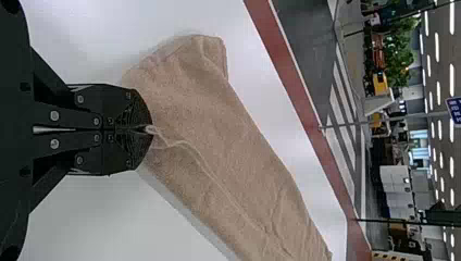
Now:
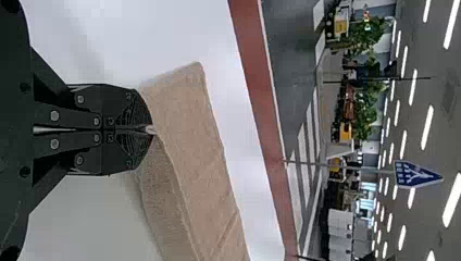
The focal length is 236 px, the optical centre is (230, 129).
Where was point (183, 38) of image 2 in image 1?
[191, 20]
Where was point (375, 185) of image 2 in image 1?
[426, 131]
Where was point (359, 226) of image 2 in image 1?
[417, 178]
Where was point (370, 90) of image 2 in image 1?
[399, 31]
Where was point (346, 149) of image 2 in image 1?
[385, 100]
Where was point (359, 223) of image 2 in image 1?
[416, 174]
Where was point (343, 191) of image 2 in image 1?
[390, 146]
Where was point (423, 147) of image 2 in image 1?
out of view
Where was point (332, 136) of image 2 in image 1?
[366, 91]
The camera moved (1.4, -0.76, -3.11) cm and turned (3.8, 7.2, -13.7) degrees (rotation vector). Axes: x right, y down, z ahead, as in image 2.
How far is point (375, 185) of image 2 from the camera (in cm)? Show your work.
In image 1: (426, 131)
Lens distortion: small
With the camera's turn undone = (426, 131) rotated by (-3.8, -7.2, 13.7) degrees = (375, 185)
Disparity in x = 375 - 375 = 0 px, too small to triangulate
Estimated depth ≈ 1223.8 cm
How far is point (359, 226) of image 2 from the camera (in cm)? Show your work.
In image 1: (417, 178)
Lens distortion: small
With the camera's turn undone = (417, 178) rotated by (-3.8, -7.2, 13.7) degrees = (359, 227)
Disparity in y = 227 - 226 = 1 px, too small to triangulate
Estimated depth ≈ 1089.0 cm
